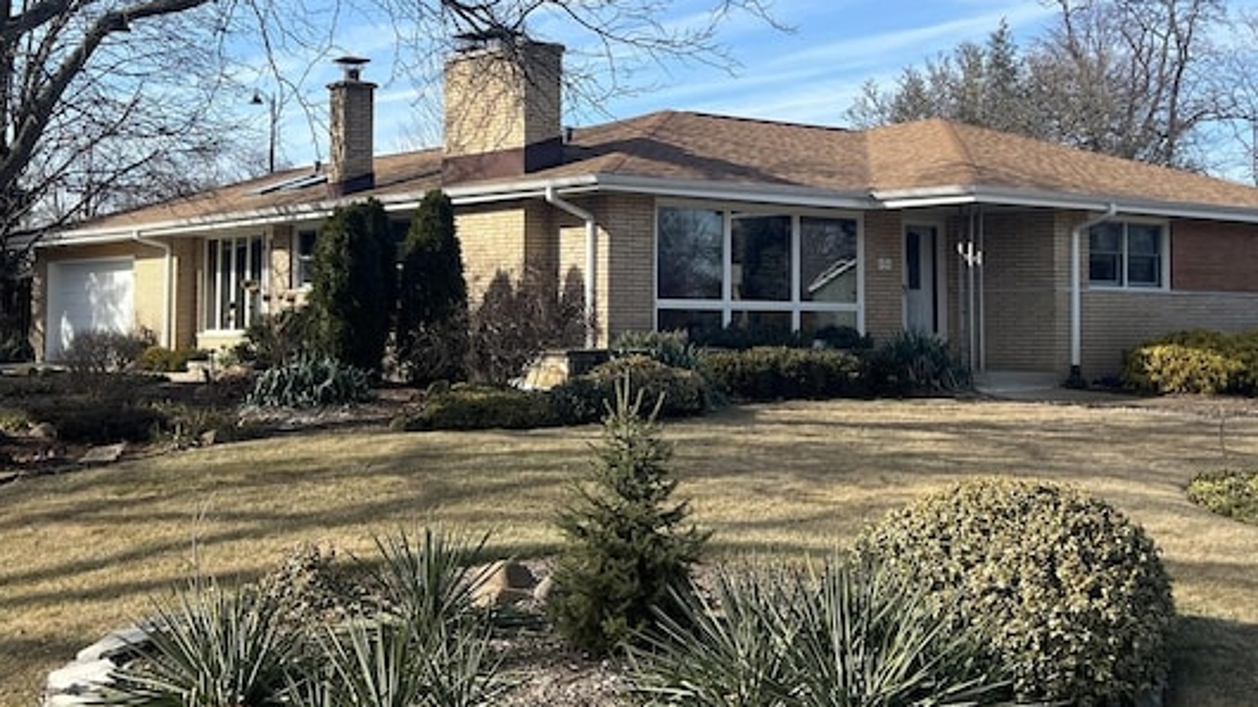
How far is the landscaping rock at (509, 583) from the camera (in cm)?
762.9
